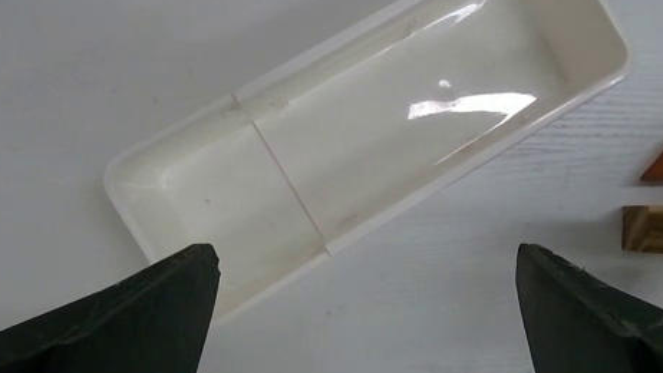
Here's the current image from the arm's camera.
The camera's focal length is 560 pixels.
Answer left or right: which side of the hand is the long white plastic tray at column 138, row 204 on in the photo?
left
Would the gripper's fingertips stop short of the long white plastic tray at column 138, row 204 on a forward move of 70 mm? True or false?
true
